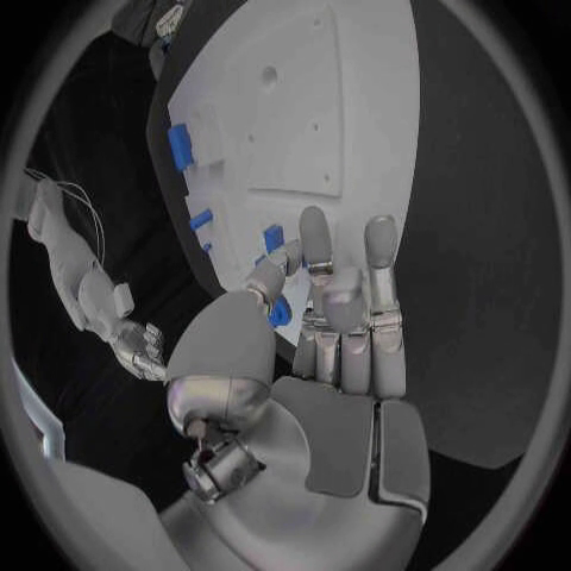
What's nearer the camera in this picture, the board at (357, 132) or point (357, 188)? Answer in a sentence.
Of the board at (357, 132) and point (357, 188), the shallower in depth is the board at (357, 132).
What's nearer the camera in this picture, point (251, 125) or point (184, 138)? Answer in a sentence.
Of point (251, 125) and point (184, 138), the shallower in depth is point (251, 125).
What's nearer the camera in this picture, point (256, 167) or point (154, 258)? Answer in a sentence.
Of point (256, 167) and point (154, 258), the shallower in depth is point (256, 167).
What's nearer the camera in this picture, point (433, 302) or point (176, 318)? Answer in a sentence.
Of point (433, 302) and point (176, 318), the shallower in depth is point (433, 302).
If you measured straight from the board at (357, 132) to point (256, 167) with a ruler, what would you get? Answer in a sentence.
The estimated distance from point (256, 167) to the board at (357, 132) is 4 inches.
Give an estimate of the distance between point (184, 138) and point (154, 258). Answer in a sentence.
The straight-line distance between point (184, 138) and point (154, 258) is 41 inches.
